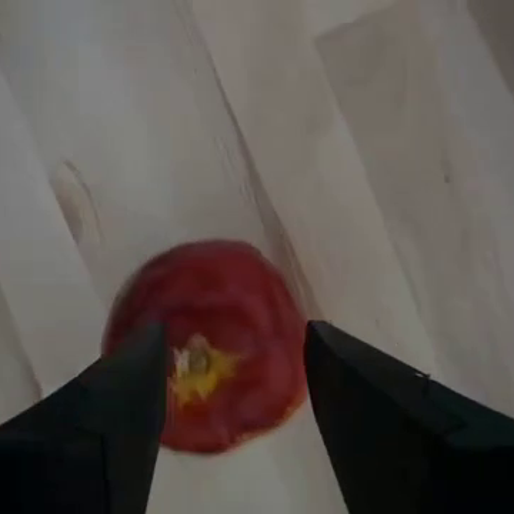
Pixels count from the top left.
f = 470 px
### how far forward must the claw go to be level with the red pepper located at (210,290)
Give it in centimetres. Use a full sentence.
Only counting the approach direction, the red pepper located at (210,290) is forward of the fingertip plane by 3.7 centimetres.

